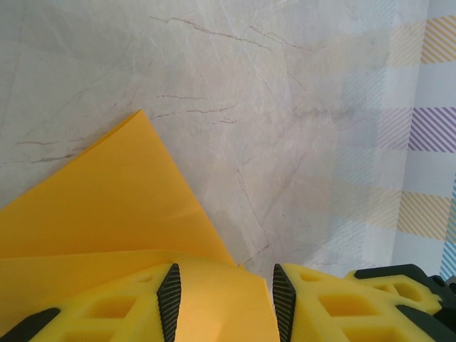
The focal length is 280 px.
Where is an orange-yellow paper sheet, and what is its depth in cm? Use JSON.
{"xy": [122, 197], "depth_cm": 9.0}
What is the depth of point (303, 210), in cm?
20.1
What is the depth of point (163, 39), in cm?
9.5
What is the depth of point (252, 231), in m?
0.153
